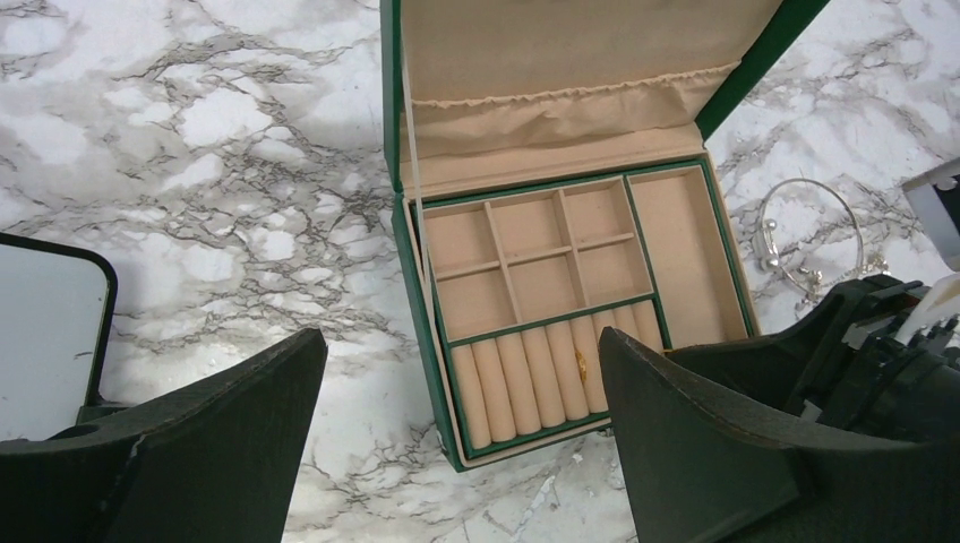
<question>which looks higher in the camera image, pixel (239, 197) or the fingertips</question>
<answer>pixel (239, 197)</answer>
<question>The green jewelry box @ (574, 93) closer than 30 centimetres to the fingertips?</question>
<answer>yes</answer>
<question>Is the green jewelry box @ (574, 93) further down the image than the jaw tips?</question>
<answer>no</answer>
